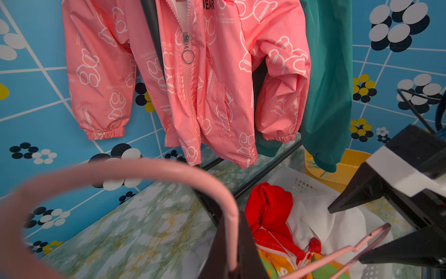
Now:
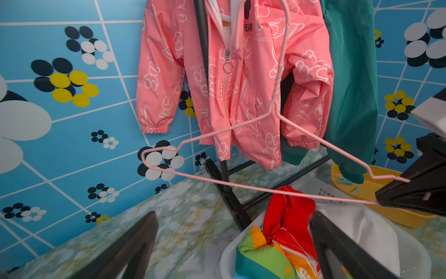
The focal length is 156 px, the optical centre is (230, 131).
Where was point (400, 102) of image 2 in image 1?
[363, 86]
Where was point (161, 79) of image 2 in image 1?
[104, 71]
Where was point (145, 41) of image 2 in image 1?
[69, 20]
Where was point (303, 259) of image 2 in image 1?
[283, 258]
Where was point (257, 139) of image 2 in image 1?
[230, 139]
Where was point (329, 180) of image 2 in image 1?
[303, 166]
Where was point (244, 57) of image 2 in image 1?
[207, 43]
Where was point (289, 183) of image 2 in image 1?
[266, 173]
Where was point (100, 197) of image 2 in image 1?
[42, 223]
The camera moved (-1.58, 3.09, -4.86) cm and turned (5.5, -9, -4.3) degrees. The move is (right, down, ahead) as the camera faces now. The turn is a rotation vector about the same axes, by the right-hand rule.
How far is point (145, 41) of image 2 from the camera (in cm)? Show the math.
Same point in image 1: (69, 20)
Lens distortion: small, but non-square pixels can throw off triangulation
Depth ≈ 38.4 cm
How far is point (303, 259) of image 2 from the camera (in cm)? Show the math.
Same point in image 1: (283, 258)
Lens distortion: small, but non-square pixels can throw off triangulation
Depth ≈ 32.2 cm
